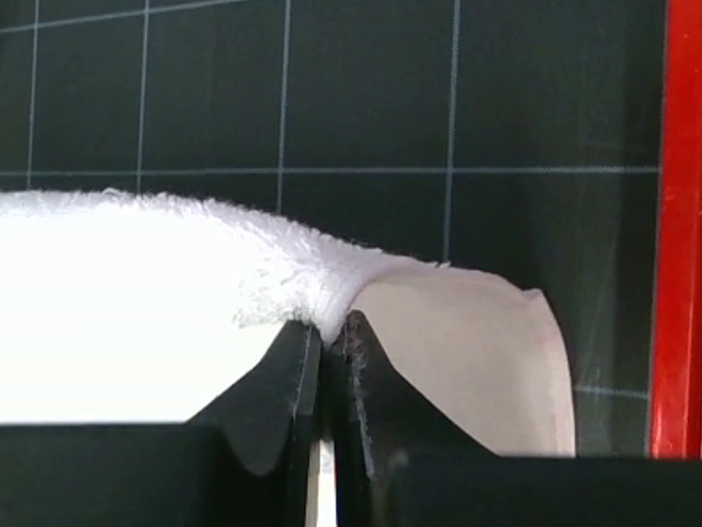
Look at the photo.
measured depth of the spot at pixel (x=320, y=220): 0.403m
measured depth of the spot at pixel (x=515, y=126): 0.356m
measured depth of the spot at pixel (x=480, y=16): 0.362m
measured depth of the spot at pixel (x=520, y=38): 0.354m
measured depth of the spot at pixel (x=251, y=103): 0.421m
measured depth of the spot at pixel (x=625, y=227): 0.336m
